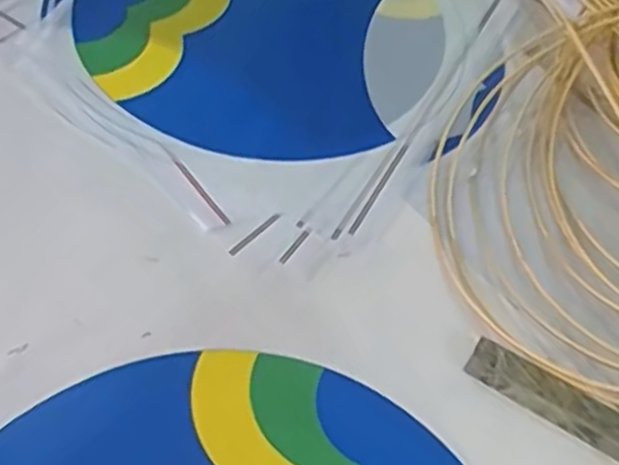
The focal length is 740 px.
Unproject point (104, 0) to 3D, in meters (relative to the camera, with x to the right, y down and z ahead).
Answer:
(-0.265, -0.302, 0.956)

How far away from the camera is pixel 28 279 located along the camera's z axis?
2.317 feet

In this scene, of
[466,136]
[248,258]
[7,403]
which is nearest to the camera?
[7,403]

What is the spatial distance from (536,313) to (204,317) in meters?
0.333

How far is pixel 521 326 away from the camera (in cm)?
73.7

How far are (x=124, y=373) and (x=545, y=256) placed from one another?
1.471 ft

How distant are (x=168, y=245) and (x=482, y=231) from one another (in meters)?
0.334

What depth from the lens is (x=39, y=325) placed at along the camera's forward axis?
0.681m

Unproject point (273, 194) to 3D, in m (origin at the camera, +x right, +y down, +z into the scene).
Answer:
(-0.037, -0.042, 0.794)

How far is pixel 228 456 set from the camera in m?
0.623

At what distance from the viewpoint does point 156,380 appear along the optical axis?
65.3 centimetres

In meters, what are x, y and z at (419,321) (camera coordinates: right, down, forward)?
(0.110, 0.086, 0.725)

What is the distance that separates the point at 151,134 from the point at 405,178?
28.6cm

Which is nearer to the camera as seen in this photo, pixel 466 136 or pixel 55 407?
pixel 55 407

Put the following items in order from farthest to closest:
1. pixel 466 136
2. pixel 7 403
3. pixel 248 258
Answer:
pixel 466 136 → pixel 248 258 → pixel 7 403

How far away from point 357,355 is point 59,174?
1.138 ft

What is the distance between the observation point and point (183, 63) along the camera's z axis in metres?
0.896

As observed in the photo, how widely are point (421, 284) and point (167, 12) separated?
495 millimetres

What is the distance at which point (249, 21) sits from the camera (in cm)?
96.4

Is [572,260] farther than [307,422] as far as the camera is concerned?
Yes

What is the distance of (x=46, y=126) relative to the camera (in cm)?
79.5

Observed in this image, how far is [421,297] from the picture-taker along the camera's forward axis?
2.427ft
